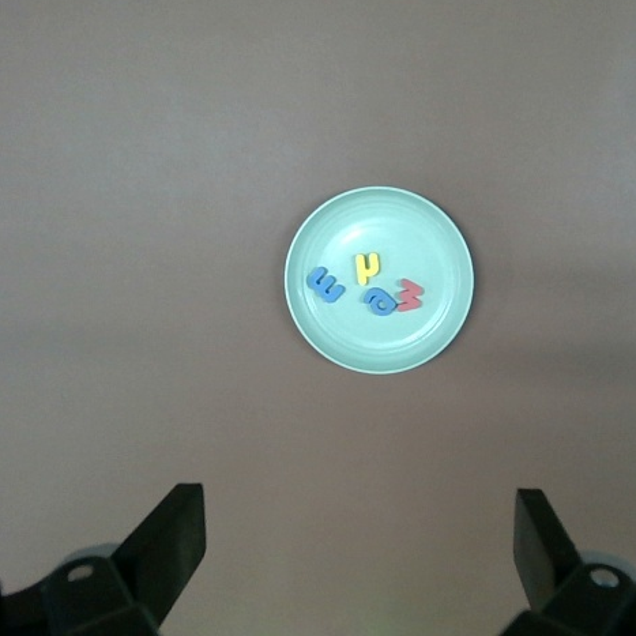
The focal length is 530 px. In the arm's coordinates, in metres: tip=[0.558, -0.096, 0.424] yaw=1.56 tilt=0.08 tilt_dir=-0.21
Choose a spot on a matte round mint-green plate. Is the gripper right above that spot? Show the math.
Matte round mint-green plate: at (387, 221)
Going straight down, the gripper lands at: (390, 309)
Gap right in the image ≈ -0.001 m
Gap up in the image ≈ 0.095 m
Image right, in the arm's axes = (cos(yaw), sin(yaw)) = (cos(1.56), sin(1.56)) = (0.011, 1.000)
Image up, in the arm's axes = (-sin(yaw), cos(yaw)) = (-1.000, 0.011)
Move = gap right × image right + gap up × image up = -0.001 × (0.011, 1.000) + 0.095 × (-1.000, 0.011) = (-0.095, 0.000) m
New position = tip + move = (0.558, -0.096) + (-0.095, 0.000) = (0.463, -0.096) m
Distance to move = √((-0.095)² + 0.000²) = 0.095 m
Lined up (within 0.02 m)? 0.095 ≥ 0.02, so no
